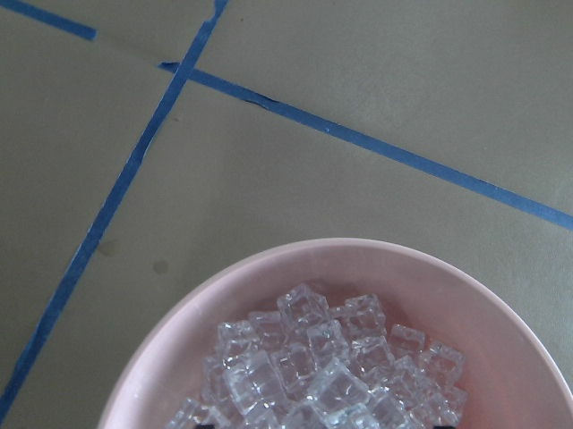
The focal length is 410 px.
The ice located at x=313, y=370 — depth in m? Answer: 0.217m
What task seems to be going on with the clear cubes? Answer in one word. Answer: Scooping
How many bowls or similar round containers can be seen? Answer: There is one round container.
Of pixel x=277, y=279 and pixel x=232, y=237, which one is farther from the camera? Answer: pixel x=232, y=237
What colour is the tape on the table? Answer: Blue
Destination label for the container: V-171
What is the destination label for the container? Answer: V-171
